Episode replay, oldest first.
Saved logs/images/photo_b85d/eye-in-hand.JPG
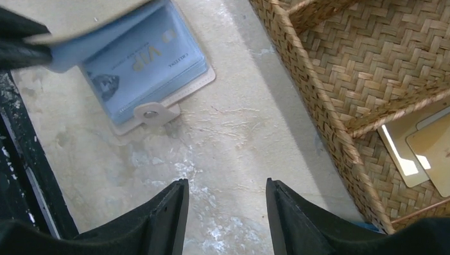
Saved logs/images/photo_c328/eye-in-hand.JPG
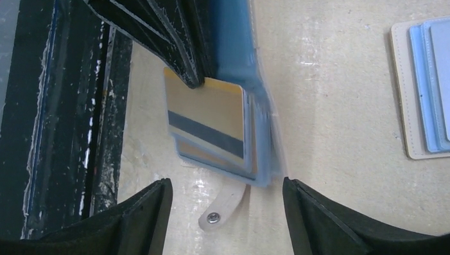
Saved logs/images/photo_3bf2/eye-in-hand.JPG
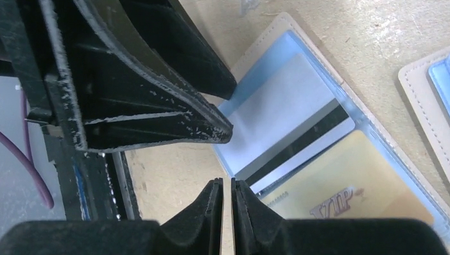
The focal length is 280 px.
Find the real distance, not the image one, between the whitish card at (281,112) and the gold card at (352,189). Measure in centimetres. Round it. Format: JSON {"estimate_cm": 6}
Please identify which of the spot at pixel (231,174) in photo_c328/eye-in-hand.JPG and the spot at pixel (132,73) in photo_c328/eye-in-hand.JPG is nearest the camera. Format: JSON {"estimate": "spot at pixel (231,174) in photo_c328/eye-in-hand.JPG"}
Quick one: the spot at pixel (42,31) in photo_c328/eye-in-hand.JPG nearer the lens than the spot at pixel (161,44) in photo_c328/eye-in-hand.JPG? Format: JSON {"estimate": false}
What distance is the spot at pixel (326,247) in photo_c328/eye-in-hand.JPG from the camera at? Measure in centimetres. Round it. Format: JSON {"estimate_cm": 8}
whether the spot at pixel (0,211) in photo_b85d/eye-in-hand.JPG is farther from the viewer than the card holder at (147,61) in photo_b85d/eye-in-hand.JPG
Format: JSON {"estimate": true}
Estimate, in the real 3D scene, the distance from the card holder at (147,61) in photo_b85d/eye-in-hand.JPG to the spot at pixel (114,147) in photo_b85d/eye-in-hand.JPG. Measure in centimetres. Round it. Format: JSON {"estimate_cm": 8}
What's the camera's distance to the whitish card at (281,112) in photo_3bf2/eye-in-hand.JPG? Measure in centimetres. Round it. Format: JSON {"estimate_cm": 18}
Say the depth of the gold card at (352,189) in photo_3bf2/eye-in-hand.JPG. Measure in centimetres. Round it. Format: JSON {"estimate_cm": 16}
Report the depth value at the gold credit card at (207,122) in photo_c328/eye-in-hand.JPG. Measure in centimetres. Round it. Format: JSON {"estimate_cm": 19}
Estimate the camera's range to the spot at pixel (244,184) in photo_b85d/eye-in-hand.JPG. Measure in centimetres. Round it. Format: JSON {"estimate_cm": 24}
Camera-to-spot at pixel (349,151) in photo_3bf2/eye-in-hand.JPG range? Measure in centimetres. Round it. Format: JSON {"estimate_cm": 16}
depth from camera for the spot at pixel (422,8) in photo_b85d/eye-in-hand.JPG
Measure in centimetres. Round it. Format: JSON {"estimate_cm": 21}
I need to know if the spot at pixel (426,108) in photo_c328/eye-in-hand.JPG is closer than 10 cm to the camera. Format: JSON {"estimate": false}
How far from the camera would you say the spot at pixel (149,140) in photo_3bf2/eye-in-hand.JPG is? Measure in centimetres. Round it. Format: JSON {"estimate_cm": 15}
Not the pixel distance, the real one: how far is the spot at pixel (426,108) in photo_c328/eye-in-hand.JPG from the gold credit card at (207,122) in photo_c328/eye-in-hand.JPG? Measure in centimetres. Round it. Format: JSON {"estimate_cm": 16}
